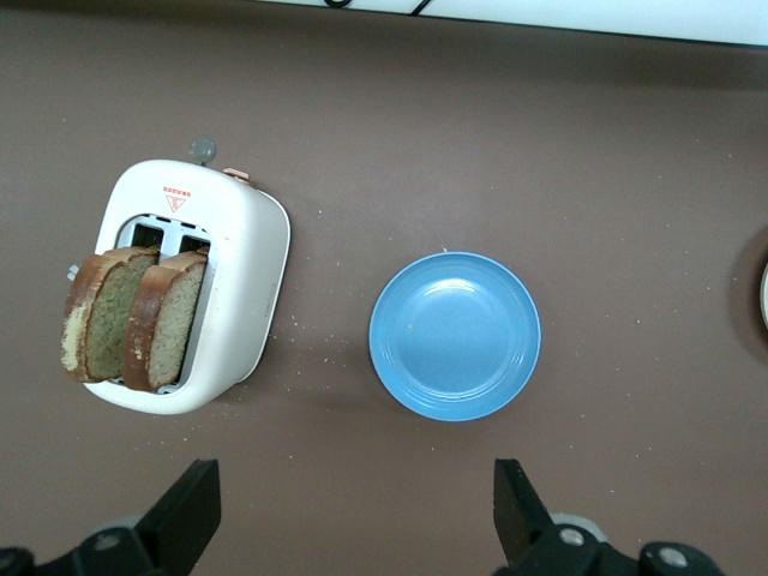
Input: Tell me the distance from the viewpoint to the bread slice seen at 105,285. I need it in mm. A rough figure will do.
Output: 339
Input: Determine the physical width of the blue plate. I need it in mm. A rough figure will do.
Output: 196
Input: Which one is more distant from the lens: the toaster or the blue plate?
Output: blue plate
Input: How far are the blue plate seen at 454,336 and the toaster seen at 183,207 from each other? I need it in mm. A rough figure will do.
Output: 323
